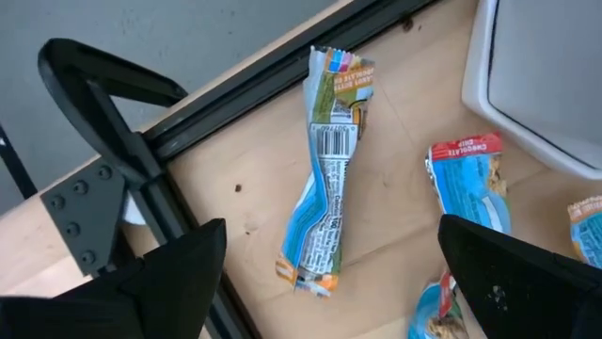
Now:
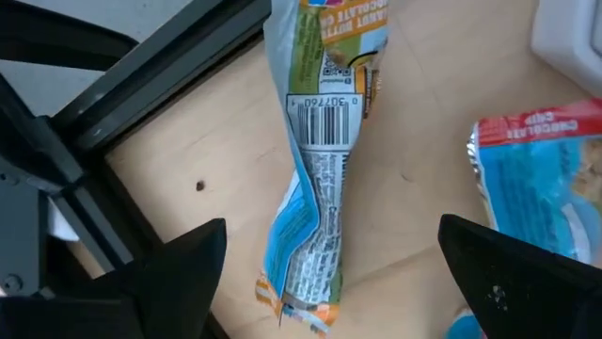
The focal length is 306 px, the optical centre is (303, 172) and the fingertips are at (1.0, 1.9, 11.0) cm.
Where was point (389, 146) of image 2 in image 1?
[375, 161]
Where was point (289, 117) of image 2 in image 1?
[310, 137]
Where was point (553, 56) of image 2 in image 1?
[473, 107]
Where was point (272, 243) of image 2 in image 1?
[291, 229]
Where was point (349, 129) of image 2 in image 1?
[349, 146]
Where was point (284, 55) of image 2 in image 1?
[311, 98]
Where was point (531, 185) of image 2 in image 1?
[463, 184]
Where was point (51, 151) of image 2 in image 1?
[141, 155]
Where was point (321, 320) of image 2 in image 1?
[324, 288]
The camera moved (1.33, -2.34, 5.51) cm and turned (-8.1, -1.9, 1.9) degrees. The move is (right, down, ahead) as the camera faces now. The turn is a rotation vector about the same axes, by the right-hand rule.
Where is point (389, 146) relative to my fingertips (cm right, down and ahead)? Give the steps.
In image 1: (375, 161)
Lens distortion: small
Without the rotation = (375, 161) rotated by (8.1, 1.9, -1.9) degrees = (386, 114)
Disparity in y = 114 - 146 = -32 px
Pixels from centre = 114 - 172 = -58 px
Depth = (focal length * move down - pixels from centre * move ahead) / disparity = (306 * (-2.34) - (-58) * 5.51) / (-32) = (-716.04 - (-319.58)) / (-32) = -396.46 / (-32) = 12.4 cm
Right of the camera = (x - centre x) * depth / focal length = (389 - 303) * 12.4 / 306 = 3.5 cm
Down from the camera = (y - centre y) * depth / focal length = (146 - 172) * 12.4 / 306 = -1.1 cm
Offset = (right, down, depth) - fingertips = (3.5, -1.1, 12.4) - (1.0, 1.9, 11.0) = (2.5, -3.0, 1.4) cm
If I closed now, would that point be between the fingertips? no
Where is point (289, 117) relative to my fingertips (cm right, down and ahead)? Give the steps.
In image 1: (310, 137)
Lens distortion: small
Without the rotation = (310, 137) rotated by (8.1, 1.9, -1.9) degrees = (319, 92)
Disparity in x = 319 - 289 = 30 px
Pixels from centre = 319 - 303 = 16 px
Depth = (focal length * move right - pixels from centre * move ahead) / disparity = (306 * 1.33 - 16 * 5.51) / 30 = (406.98 - 88.16) / 30 = 318.82 / 30 = 10.6 cm
Right of the camera = (x - centre x) * depth / focal length = (289 - 303) * 10.6 / 306 = -0.5 cm
Down from the camera = (y - centre y) * depth / focal length = (117 - 172) * 10.6 / 306 = -1.9 cm
Offset = (right, down, depth) - fingertips = (-0.5, -1.9, 10.6) - (1.0, 1.9, 11.0) = (-1.5, -3.8, -0.4) cm
If I closed now, would that point be between the fingertips? no
